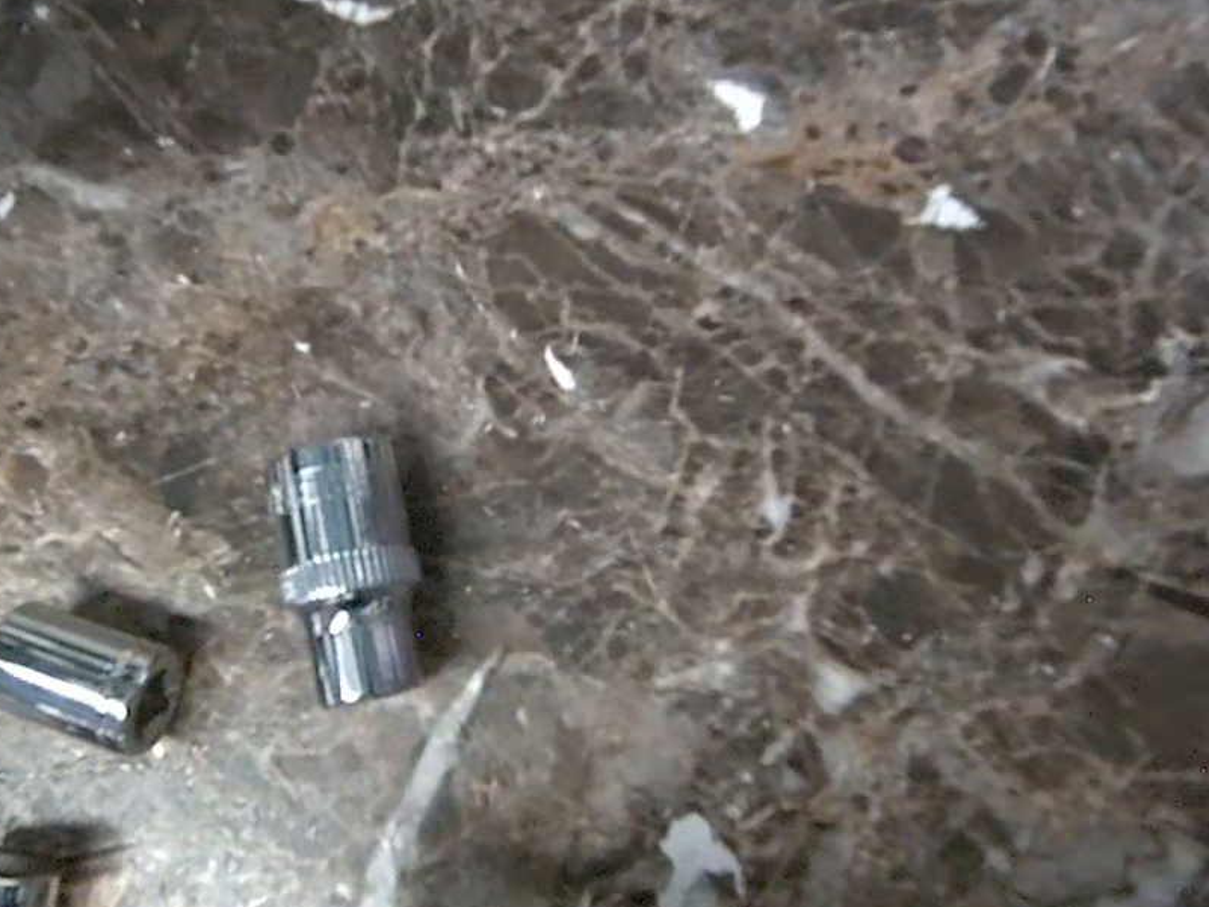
Operator: How much jaw opening does the stubby chrome steel socket located at [339, 499] require, in cm? Format: JSON
Robot: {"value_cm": 1.6}
Operator: Depth estimate for the stubby chrome steel socket located at [339, 499], please. (Unit: cm) Format: JSON
Robot: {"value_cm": 11.9}
